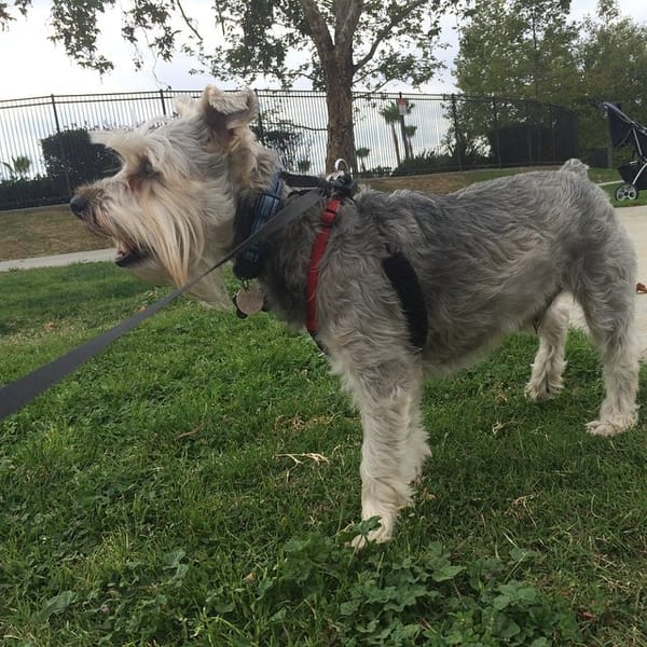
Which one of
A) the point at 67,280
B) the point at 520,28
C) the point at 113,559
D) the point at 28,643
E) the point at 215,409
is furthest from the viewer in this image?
the point at 520,28

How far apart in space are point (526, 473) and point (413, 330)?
1020 millimetres

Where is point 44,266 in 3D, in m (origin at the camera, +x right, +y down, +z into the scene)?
(-6.67, -1.35, 14.08)

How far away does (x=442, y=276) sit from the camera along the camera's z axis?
3.23 meters

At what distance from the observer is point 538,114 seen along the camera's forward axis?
1209 inches

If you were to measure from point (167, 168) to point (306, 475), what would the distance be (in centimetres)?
187

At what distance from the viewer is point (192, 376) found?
5219 millimetres

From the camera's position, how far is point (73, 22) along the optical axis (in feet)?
48.4

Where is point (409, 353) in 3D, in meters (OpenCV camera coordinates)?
(0.45, 0.16, 3.10)

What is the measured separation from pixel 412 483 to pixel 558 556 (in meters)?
0.96

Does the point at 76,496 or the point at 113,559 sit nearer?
the point at 113,559

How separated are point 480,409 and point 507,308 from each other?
95 centimetres

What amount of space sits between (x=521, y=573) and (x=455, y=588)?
0.31 meters

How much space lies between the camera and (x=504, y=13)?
127 feet

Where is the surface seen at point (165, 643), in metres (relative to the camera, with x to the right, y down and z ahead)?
(-0.61, 1.24, 2.28)

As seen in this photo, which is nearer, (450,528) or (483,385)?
(450,528)

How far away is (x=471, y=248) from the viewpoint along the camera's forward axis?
3297 millimetres

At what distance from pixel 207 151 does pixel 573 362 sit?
133 inches

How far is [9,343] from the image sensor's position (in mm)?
7391

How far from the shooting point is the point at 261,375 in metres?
5.00

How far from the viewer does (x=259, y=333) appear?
6234 millimetres

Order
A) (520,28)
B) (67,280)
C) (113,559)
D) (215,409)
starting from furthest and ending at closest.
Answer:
(520,28), (67,280), (215,409), (113,559)

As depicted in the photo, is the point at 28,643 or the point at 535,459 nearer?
the point at 28,643
